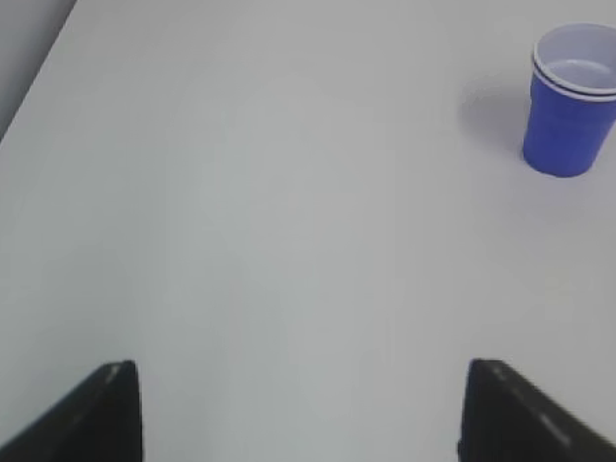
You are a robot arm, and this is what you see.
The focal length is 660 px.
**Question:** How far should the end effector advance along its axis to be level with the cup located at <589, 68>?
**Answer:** It's 36 centimetres.

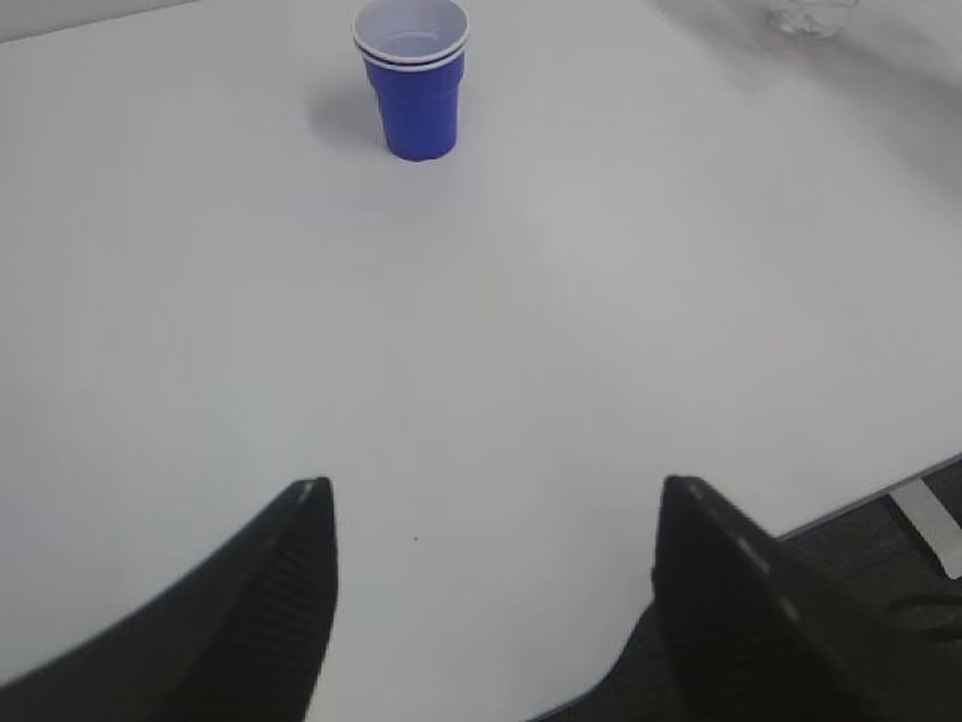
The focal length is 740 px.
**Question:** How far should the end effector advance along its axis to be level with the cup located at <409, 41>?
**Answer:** It's 41 centimetres.

